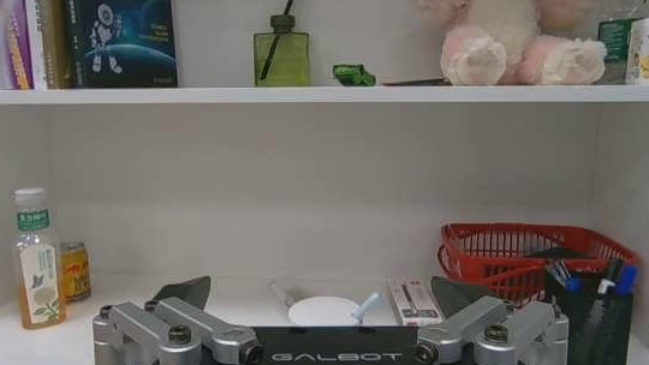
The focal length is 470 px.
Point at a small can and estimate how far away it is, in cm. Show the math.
Location: (75, 261)
Endpoints: (73, 241), (78, 299)
Span in the image = sqrt((78 - 73)**2 + (299 - 241)**2) = 58 px
True span ~ 9.5 cm
Depth = focal length * true span / span in the image = 470 * 9.5 / 58 = 77.0 cm
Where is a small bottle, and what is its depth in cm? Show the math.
Location: (40, 297)
Endpoints: (26, 189), (45, 327)
Span in the image = sqrt((45 - 26)**2 + (327 - 189)**2) = 139 px
True span ~ 20.5 cm
Depth = focal length * true span / span in the image = 470 * 20.5 / 139 = 69.3 cm
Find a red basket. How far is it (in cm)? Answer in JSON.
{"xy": [500, 269], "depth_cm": 64.6}
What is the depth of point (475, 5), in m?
0.657
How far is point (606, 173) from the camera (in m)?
0.743
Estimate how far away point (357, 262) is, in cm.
84.9
